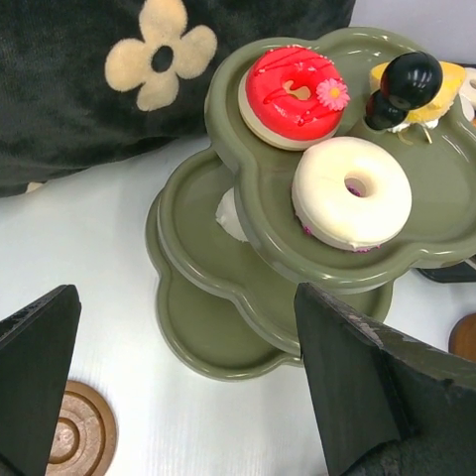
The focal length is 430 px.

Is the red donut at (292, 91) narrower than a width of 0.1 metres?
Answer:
Yes.
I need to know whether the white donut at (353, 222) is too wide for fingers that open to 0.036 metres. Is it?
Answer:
Yes.
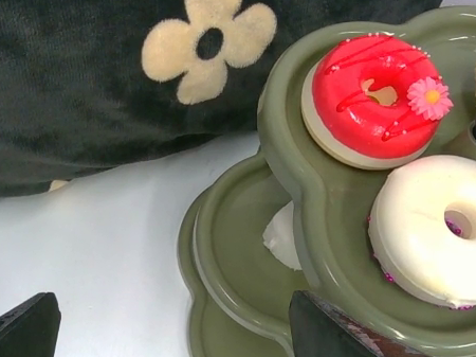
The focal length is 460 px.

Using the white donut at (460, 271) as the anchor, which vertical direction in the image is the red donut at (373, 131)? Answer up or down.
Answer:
up
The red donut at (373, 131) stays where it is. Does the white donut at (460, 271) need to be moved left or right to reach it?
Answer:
left
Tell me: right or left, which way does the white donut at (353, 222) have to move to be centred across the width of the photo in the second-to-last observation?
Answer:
left
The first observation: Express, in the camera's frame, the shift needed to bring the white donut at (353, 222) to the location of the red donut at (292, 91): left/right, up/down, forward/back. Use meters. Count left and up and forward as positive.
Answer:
0.023, 0.085, 0.041
